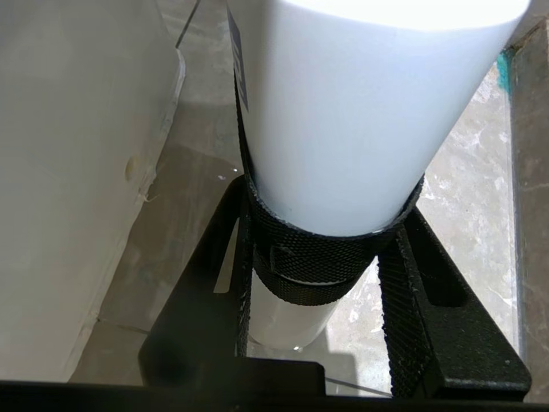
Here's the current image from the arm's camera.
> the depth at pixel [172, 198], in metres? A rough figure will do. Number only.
0.28
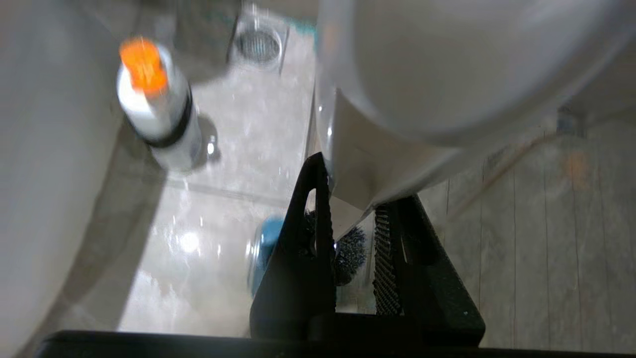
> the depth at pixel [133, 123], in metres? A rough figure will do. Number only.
0.34
